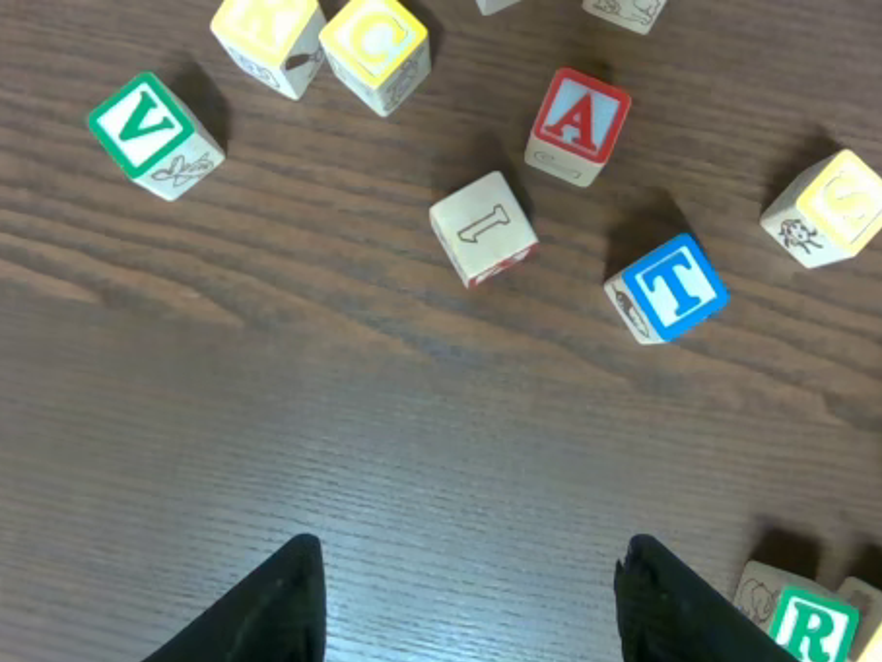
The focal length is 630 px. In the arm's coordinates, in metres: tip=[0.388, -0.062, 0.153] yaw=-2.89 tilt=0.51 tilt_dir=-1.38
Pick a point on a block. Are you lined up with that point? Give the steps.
Block: pixel (148, 132)
Going straight down, the gripper lands at: (451, 452)
Error right in the picture ≈ -0.110 m
Error up in the picture ≈ 0.117 m
Picture right, in the arm's axes = (cos(yaw), sin(yaw)) = (cos(-2.89), sin(-2.89)) = (-0.969, -0.249)
Picture up, in the arm's axes = (-sin(yaw), cos(yaw)) = (0.249, -0.969)
Move = error right · picture right + error up · picture up = -0.110 · (-0.969, -0.249) + 0.117 · (0.249, -0.969) = (0.136, -0.086) m
Goal = tip + move = (0.388, -0.062) + (0.136, -0.086) = (0.524, -0.148) m
Length of the move = √(0.136² + (-0.086)²) = 0.161 m
Lined up (within 0.02 m)? 0.161 ≥ 0.02, so no
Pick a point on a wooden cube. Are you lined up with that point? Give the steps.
Wooden cube: pixel (482, 226)
Going straight down, the gripper lands at: (451, 452)
Error right in the picture ≈ 0.010 m
Error up in the picture ≈ 0.084 m
Picture right, in the arm's axes = (cos(yaw), sin(yaw)) = (cos(-2.89), sin(-2.89)) = (-0.969, -0.249)
Picture up, in the arm's axes = (-sin(yaw), cos(yaw)) = (0.249, -0.969)
Move = error right · picture right + error up · picture up = 0.010 · (-0.969, -0.249) + 0.084 · (0.249, -0.969) = (0.011, -0.084) m
Goal = tip + move = (0.388, -0.062) + (0.011, -0.084) = (0.399, -0.146) m
Length of the move = √(0.011² + (-0.084)²) = 0.085 m
Lined up (within 0.02 m)? 0.085 ≥ 0.02, so no
